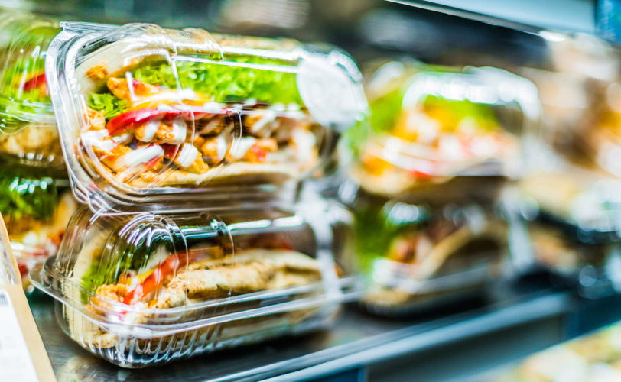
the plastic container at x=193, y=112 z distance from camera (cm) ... 38.1
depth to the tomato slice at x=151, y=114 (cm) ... 36.4
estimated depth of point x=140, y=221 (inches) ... 15.0
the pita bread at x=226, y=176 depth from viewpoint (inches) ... 16.3
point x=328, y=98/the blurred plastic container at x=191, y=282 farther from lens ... point x=328, y=98
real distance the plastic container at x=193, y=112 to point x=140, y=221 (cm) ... 6.6
